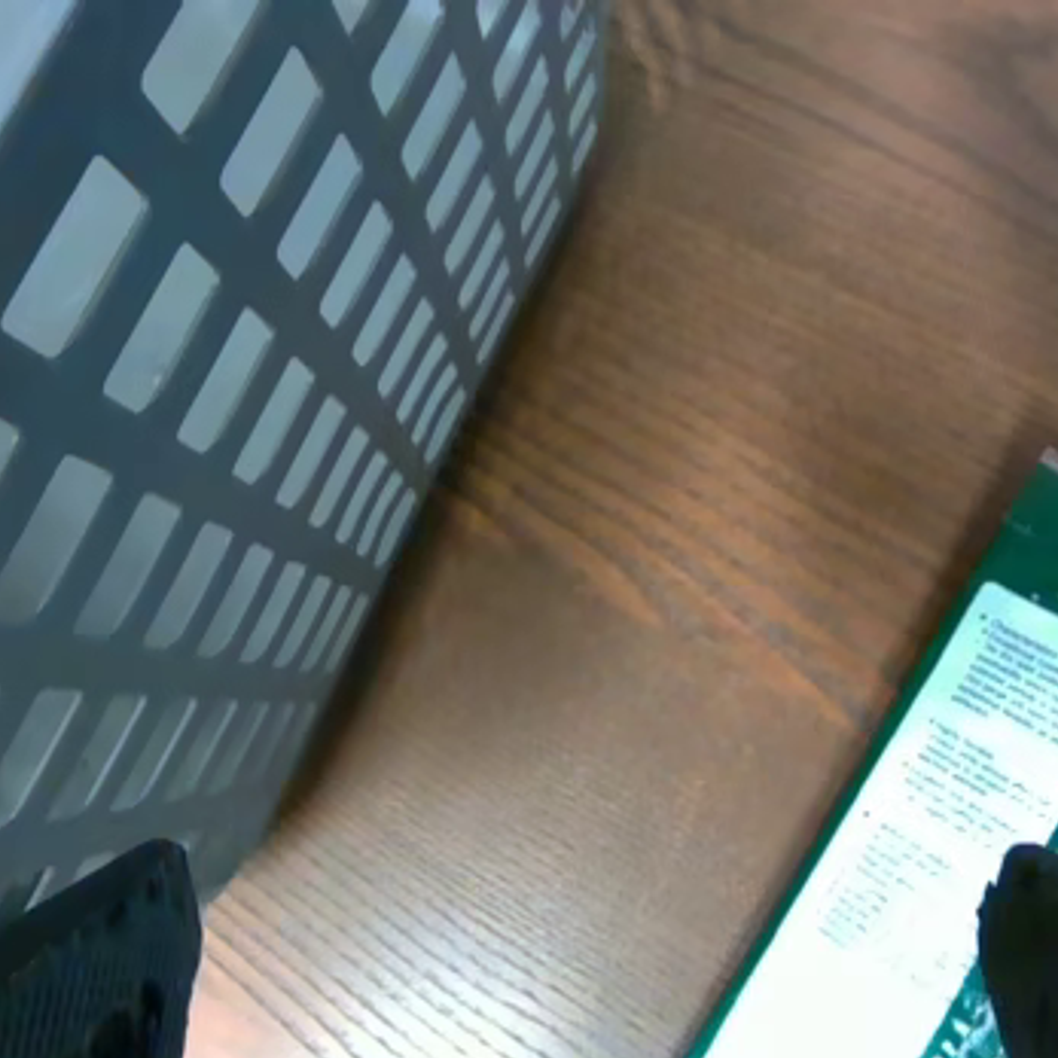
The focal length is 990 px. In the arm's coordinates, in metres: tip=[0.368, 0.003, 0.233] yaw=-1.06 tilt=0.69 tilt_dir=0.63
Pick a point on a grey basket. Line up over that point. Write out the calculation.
Grey basket: pixel (178, 218)
Spot straight below the gripper: (646, 817)
Gap right in the image ≈ -0.066 m
Gap up in the image ≈ 0.095 m
Image right, in the arm's axes = (cos(yaw), sin(yaw)) = (cos(-1.06), sin(-1.06)) = (0.489, -0.872)
Image up, in the arm's axes = (-sin(yaw), cos(yaw)) = (0.872, 0.489)
Move = gap right × image right + gap up × image up = -0.066 × (0.489, -0.872) + 0.095 × (0.872, 0.489) = (0.051, 0.104) m
New position = tip + move = (0.368, 0.003) + (0.051, 0.104) = (0.419, 0.107) m
Length of the move = √(0.051² + 0.104²) = 0.116 m
Lined up before moving (within 0.02 m)? 0.116 ≥ 0.02, so no
